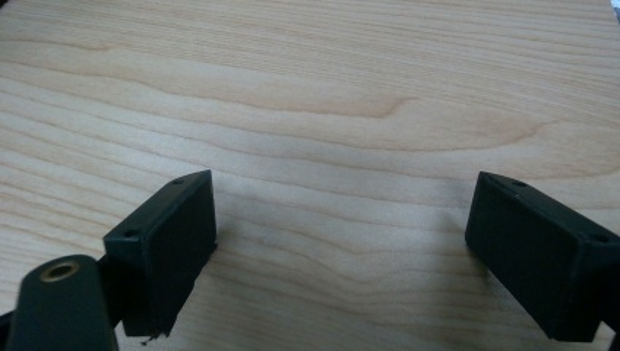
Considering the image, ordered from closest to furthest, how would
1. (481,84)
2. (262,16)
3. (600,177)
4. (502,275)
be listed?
(502,275)
(600,177)
(481,84)
(262,16)

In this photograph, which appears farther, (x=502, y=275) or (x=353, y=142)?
(x=353, y=142)

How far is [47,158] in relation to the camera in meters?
0.116

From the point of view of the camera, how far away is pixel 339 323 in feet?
0.293

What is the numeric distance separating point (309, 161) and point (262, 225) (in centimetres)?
2.8

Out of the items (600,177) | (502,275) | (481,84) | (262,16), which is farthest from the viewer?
(262,16)

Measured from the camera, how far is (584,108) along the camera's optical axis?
4.89 inches

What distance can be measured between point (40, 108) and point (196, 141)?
68 mm

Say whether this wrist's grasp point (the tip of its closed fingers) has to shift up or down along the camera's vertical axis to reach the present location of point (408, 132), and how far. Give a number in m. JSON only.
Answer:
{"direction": "up", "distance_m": 0.023}

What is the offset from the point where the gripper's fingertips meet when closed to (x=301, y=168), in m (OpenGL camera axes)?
(-0.012, 0.009, 0.000)

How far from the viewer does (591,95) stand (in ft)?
0.418

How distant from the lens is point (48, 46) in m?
0.144

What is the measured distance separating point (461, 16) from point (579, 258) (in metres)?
0.132

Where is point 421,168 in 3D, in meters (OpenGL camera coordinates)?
(0.040, 0.002, -0.112)

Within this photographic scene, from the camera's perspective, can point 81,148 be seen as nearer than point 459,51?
Yes

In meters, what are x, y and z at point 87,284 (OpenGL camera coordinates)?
(-0.038, -0.019, -0.054)

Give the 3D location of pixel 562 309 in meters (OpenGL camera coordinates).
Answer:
(0.049, -0.026, -0.061)

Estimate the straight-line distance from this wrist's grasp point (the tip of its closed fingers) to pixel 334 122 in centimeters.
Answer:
2.9

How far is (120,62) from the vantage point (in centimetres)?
13.9

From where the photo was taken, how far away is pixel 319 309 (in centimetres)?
9.1

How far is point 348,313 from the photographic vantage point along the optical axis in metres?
0.091

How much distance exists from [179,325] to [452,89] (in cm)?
12.9

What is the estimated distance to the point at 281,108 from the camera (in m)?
0.126

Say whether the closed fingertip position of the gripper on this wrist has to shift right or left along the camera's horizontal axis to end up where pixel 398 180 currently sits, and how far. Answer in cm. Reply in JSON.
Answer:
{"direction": "right", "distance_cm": 2.2}

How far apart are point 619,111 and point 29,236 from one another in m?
0.217

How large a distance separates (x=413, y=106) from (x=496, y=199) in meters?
0.059

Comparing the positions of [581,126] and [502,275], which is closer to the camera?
[502,275]
